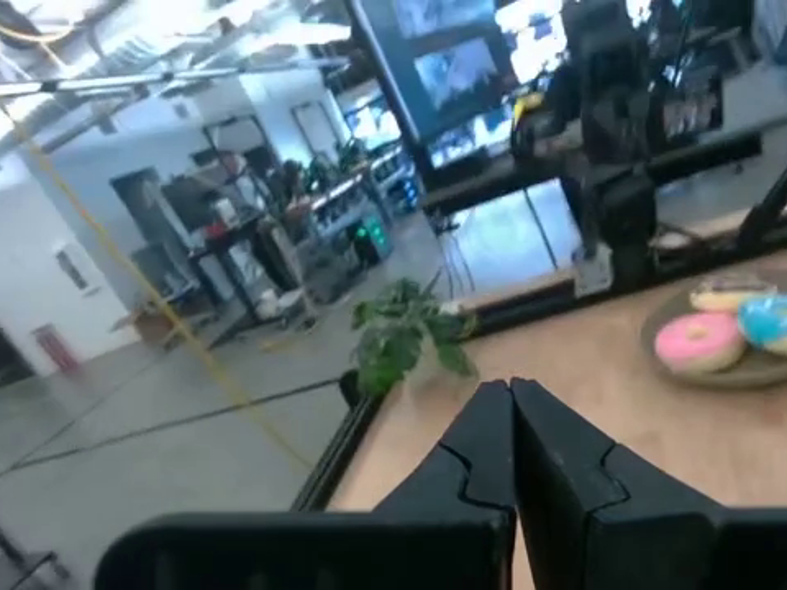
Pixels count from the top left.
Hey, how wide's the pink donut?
About 0.083 m.
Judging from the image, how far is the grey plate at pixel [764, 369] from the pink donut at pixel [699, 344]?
About 0.058 m.
